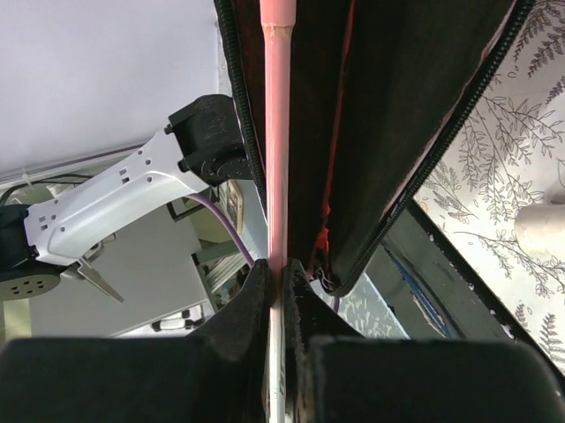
Is the camera more than 18 cm away from the surface at x=284, y=140?
no
Tell me how far into the scene the surface at x=89, y=167 sits, measured from the camera. Measure in cm.
71.2
Which has the lower depth value, the surface at x=498, y=325 or the surface at x=28, y=264?
surface at x=498, y=325
For the surface at x=428, y=224 and the surface at x=56, y=222, whose distance to the camera is larger?
surface at x=56, y=222
What is the direct line distance between the surface at x=498, y=325 and the surface at x=89, y=167, in cm?
69.7
The surface at x=516, y=190 is how far from the camera, in cm?
23.8
Taking depth into account, what's the distance between the surface at x=28, y=264 and the surface at x=428, y=224, in cm?
39.7
